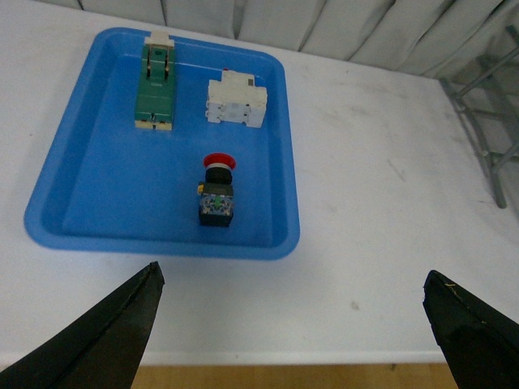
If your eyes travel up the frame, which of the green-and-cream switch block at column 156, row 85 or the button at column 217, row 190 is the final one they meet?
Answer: the green-and-cream switch block
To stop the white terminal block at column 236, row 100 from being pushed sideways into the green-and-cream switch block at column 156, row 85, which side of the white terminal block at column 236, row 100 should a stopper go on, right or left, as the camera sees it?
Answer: left
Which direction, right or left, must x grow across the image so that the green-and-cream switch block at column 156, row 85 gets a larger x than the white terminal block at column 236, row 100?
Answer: left
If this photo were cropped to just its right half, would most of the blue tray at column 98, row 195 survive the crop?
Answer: no
